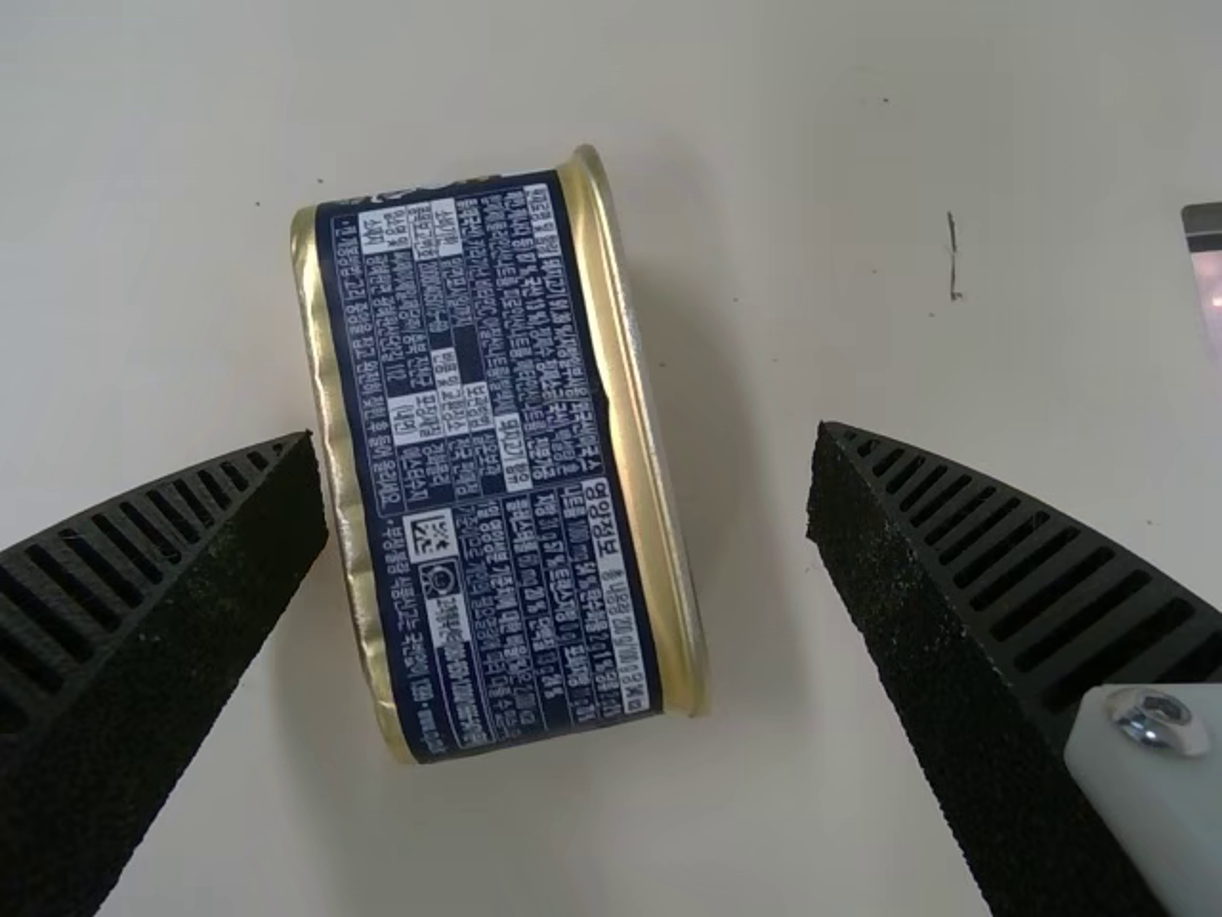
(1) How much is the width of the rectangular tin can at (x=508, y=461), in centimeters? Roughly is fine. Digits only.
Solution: 5
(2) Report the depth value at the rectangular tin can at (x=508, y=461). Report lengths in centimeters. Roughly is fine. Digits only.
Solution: 11
